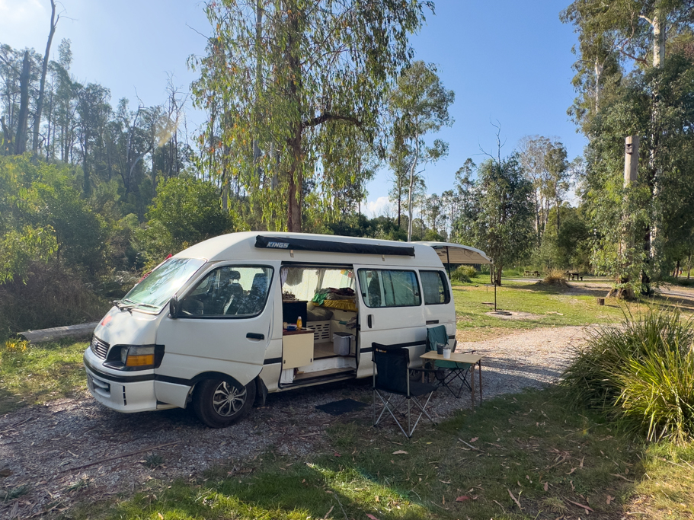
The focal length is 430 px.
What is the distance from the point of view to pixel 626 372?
18.7ft

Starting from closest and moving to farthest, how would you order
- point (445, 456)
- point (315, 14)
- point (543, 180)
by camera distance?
point (445, 456) → point (315, 14) → point (543, 180)

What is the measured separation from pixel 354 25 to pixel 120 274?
15.2 meters

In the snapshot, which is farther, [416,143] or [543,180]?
[543,180]

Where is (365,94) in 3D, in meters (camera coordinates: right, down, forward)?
(0.39, -3.49, 9.10)

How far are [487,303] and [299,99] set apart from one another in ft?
45.6

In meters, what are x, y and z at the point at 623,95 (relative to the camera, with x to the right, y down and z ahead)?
(13.30, -7.92, 20.47)

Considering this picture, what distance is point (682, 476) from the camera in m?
4.10

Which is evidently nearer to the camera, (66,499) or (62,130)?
(66,499)

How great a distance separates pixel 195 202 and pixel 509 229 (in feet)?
58.7

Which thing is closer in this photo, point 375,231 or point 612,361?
point 612,361

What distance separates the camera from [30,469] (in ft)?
13.2

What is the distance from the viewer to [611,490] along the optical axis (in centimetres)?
397

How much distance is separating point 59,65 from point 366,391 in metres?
49.3

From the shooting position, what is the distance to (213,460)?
4.25 meters

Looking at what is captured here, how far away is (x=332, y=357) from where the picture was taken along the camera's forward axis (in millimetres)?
6408

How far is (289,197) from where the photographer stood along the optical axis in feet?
29.9

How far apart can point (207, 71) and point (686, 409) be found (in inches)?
383

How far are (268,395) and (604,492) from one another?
427cm

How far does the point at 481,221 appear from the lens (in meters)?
26.5

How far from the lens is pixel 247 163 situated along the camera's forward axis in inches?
369

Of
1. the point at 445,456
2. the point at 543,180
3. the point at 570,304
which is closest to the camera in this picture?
the point at 445,456

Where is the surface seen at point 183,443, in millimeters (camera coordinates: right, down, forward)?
(-1716, 1934, 4573)
